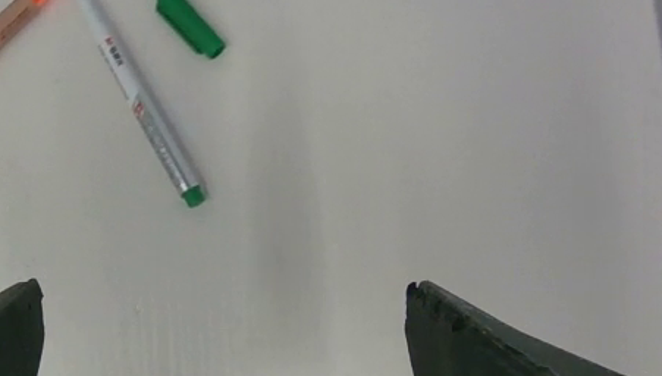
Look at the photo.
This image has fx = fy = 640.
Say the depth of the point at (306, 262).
About 30.3 cm
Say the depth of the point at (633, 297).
About 33.1 cm
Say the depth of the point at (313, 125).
About 31.5 cm
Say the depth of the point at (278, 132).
About 31.1 cm
